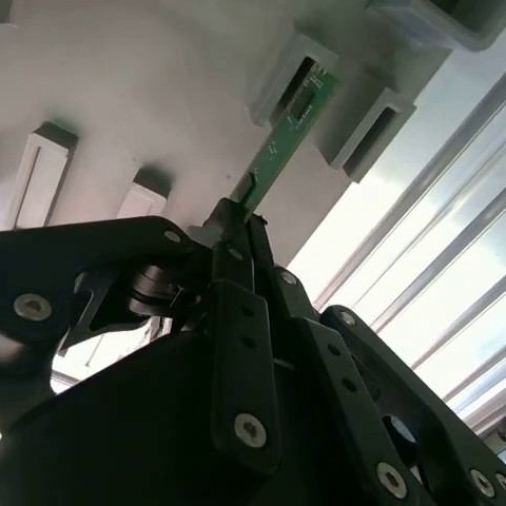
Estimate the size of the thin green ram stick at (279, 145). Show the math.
Physical size ≈ 5.6 cm
Opposite edges: (243, 205), (327, 70)
Apparent size = √((327 - 243)² + (205 - 70)²) = 159 px
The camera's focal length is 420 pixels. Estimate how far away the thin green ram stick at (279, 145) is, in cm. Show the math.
Depth = focal length × physical size / apparent size = 420 × 5.6 / 159 = 14.8 cm
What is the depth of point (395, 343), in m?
0.252
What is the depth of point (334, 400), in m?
0.079
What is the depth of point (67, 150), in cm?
18.1
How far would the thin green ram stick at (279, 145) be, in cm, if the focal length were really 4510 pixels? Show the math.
Depth = focal length × physical size / apparent size = 4510 × 5.6 / 159 = 158.8 cm
